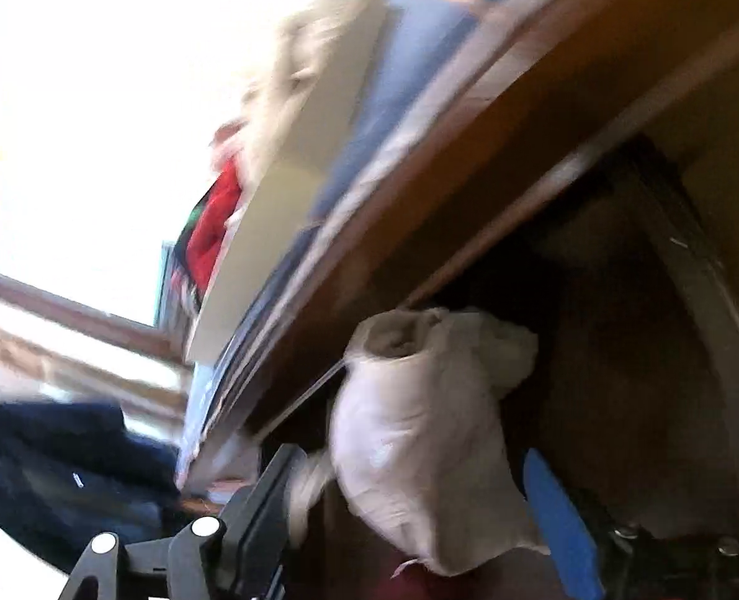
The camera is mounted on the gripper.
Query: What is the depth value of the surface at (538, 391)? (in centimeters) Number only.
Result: 19.8
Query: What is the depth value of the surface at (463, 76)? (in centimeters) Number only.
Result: 9.0
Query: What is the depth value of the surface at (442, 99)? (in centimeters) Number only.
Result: 9.7
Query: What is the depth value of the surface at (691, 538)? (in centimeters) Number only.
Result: 9.1
